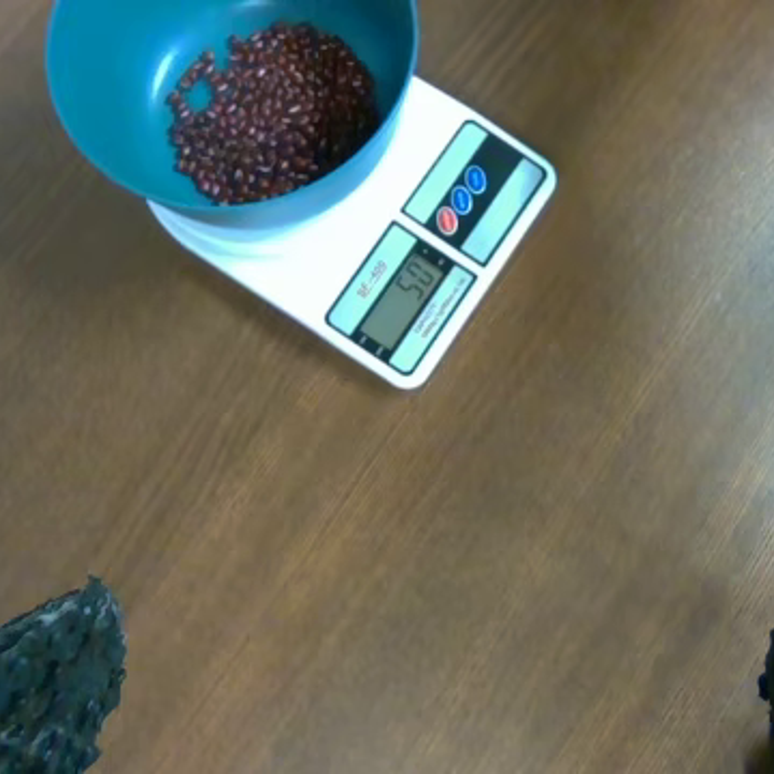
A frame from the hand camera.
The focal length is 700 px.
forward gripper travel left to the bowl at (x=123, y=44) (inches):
12.5
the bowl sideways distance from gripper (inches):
left by 6.6
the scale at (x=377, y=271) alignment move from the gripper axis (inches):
left by 1.7; down by 1.5
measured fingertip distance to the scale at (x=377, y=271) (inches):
11.9
